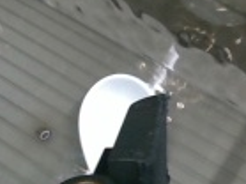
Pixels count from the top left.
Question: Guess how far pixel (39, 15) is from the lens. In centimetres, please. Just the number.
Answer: 26.9

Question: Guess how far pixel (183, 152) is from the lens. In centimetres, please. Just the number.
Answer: 21.3

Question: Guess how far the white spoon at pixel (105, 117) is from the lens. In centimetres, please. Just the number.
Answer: 21.0

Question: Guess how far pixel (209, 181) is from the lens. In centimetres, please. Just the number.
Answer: 20.4

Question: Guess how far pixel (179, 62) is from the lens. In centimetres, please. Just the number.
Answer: 23.2

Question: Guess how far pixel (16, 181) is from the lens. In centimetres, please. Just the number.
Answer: 21.2

